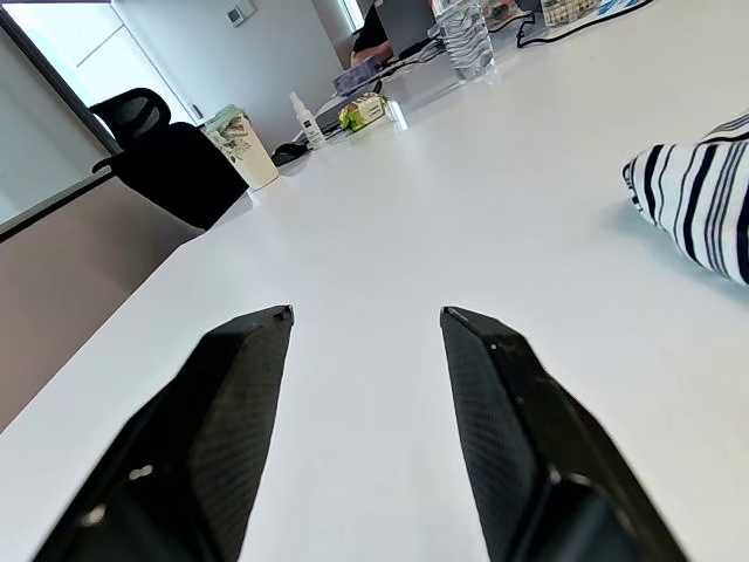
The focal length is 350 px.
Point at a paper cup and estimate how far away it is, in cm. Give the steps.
Pixel: (240, 143)
Opposite edges: (229, 161), (257, 136)
Span in the image = √((257 − 229)² + (161 − 136)²) = 38 px
Real span ≈ 7.9 cm
Depth = focal length × real span / span in the image = 350 × 7.9 / 38 = 72.8 cm
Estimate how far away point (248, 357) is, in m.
0.07
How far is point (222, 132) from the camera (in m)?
0.71
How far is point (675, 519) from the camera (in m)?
0.10
